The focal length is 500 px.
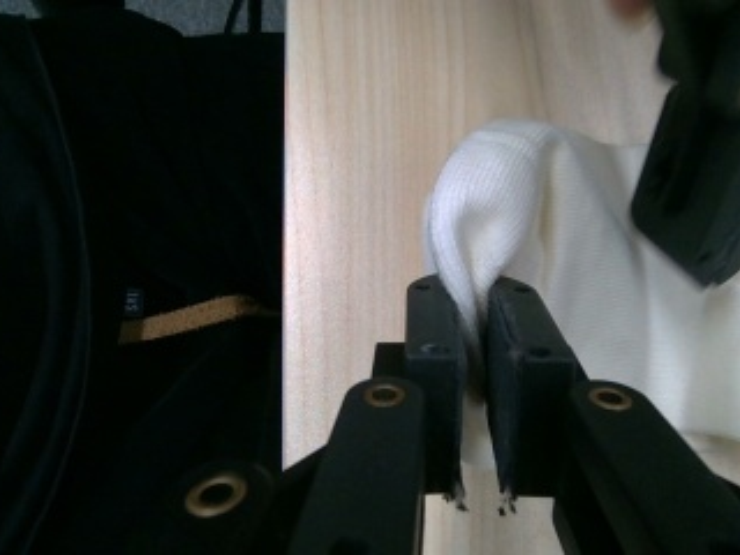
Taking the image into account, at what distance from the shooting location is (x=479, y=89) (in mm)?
166

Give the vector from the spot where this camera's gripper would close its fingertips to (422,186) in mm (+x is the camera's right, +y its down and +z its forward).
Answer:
(-3, -36, 48)

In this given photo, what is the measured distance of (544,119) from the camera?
162mm

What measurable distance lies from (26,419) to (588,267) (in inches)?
8.42

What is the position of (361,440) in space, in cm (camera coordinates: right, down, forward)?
(-0.1, 1.9, 5.8)

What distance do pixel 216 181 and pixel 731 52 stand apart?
0.793 ft

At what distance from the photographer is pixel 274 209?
27.8 centimetres

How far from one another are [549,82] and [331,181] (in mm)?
81

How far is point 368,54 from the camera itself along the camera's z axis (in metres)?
0.172

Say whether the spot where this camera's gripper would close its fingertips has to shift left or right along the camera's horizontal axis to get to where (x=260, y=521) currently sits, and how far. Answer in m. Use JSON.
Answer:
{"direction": "left", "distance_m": 0.030}

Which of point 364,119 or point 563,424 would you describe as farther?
point 364,119

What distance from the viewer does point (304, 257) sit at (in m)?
0.157

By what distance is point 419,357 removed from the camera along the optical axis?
0.227 feet

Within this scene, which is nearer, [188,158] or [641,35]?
[641,35]

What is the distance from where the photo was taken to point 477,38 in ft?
0.561

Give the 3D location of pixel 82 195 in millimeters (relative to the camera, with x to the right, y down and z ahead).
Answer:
(-129, -37, 238)

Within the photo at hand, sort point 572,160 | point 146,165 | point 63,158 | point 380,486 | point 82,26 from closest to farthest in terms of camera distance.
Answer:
1. point 380,486
2. point 572,160
3. point 63,158
4. point 146,165
5. point 82,26

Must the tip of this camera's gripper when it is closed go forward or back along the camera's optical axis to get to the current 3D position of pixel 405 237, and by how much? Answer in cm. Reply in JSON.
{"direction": "forward", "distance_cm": 4.5}

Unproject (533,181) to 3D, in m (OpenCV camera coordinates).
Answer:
(0.031, -0.018, 0.092)

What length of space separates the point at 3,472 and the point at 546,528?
19.8cm

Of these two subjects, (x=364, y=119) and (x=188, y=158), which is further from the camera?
(x=188, y=158)

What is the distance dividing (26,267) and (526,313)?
0.214m

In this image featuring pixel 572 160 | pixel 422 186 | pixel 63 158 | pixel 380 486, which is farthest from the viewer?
pixel 63 158

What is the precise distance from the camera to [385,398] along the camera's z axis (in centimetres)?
6.5

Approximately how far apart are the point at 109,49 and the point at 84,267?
0.128 metres

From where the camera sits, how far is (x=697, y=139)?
95 mm

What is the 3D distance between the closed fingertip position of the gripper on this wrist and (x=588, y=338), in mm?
33
